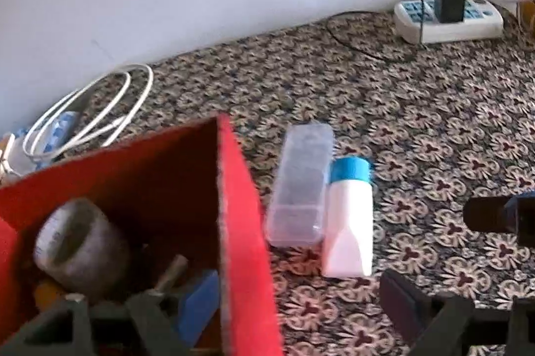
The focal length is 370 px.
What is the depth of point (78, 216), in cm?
31.6
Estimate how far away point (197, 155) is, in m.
0.290
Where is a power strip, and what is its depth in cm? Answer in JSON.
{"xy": [482, 21], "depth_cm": 45.9}
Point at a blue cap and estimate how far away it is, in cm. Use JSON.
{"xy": [348, 166], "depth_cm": 34.9}
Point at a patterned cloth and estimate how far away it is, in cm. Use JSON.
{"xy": [452, 121], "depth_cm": 39.1}
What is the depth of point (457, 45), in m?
0.481
